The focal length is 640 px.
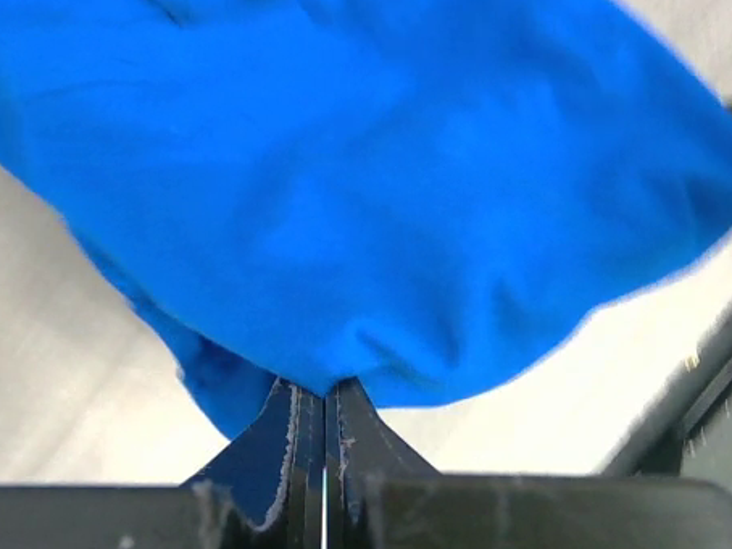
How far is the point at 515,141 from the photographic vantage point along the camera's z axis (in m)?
0.222

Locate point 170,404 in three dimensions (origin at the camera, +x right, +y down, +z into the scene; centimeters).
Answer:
(-8.3, 5.5, 26.3)

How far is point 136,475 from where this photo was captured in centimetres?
26.4

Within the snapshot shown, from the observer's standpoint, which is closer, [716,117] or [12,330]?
[716,117]

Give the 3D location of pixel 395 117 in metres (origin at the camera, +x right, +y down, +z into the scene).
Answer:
(0.010, -0.056, 0.230)

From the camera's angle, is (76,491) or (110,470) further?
(110,470)

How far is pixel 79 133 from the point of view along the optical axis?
0.682 ft

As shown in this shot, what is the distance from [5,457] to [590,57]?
0.273 metres

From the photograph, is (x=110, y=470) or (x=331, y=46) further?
(x=110, y=470)

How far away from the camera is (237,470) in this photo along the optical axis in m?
0.082

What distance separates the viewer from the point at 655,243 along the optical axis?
17.7 cm

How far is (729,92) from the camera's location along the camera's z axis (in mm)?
322

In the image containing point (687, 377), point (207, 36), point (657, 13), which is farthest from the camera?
point (687, 377)

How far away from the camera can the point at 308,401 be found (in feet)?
0.375

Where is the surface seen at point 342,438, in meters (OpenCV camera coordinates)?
(-0.004, 0.025, 0.095)

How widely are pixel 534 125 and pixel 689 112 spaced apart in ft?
0.166

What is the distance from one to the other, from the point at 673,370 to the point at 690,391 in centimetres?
2.1

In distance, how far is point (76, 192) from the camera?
0.672ft

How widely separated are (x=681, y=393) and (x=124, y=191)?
302 millimetres

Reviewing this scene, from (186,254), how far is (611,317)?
0.722 ft

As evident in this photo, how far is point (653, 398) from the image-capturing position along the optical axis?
0.341 m

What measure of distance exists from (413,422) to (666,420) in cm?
15.0

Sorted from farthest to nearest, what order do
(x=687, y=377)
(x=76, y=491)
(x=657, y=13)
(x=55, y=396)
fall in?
(x=687, y=377), (x=657, y=13), (x=55, y=396), (x=76, y=491)
